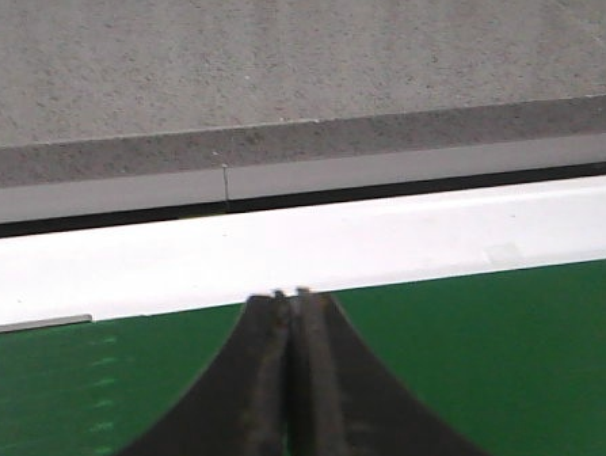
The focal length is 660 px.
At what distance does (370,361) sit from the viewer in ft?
0.31

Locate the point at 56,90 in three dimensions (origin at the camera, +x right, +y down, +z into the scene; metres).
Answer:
(-0.218, -0.122, 0.579)

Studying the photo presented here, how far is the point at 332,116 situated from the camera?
549 millimetres

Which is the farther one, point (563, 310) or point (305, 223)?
point (305, 223)

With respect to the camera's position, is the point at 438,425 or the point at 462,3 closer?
the point at 438,425

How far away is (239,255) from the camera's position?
563 millimetres

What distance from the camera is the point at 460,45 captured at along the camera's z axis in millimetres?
640

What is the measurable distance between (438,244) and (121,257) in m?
0.27

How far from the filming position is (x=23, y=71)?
607mm

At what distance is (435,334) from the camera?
41.6 centimetres

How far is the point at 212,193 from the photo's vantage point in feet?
1.95

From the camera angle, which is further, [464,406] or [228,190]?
[228,190]

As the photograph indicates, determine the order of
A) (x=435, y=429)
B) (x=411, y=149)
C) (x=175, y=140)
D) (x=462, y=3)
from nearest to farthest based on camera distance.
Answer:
(x=435, y=429), (x=175, y=140), (x=411, y=149), (x=462, y=3)

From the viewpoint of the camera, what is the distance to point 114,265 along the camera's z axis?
55.5 centimetres

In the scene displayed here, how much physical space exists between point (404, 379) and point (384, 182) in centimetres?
26.0

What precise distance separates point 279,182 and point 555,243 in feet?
0.79

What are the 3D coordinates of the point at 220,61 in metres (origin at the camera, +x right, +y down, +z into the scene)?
(-0.078, -0.157, 0.619)

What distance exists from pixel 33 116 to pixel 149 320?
0.24m

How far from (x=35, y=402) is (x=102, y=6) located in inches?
18.97

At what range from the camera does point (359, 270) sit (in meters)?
0.55

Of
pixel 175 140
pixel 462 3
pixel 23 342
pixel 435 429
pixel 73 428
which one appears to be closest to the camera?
pixel 435 429

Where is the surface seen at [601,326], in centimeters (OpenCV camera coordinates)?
(18.2, 6.0, 41.9)

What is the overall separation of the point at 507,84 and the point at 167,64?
1.017 feet
